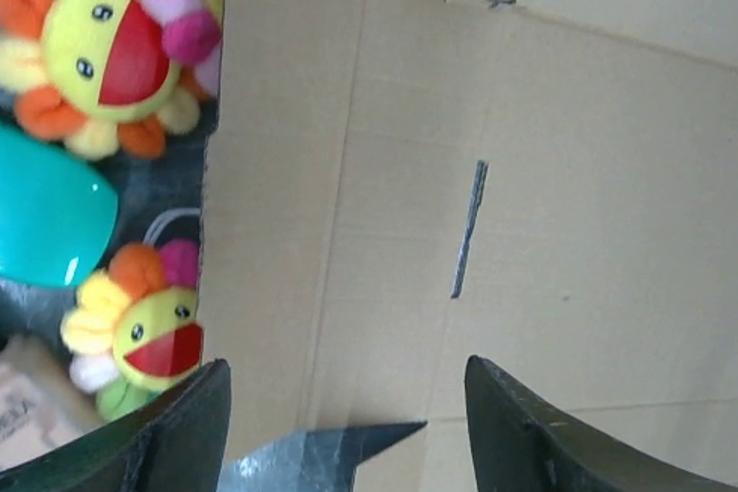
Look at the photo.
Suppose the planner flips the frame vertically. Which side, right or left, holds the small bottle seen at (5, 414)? left
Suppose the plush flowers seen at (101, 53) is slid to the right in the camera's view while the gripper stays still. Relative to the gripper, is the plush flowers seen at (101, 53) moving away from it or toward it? toward it
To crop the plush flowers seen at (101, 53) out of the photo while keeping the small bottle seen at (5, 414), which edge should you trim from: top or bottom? top
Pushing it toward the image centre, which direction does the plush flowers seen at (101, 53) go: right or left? right
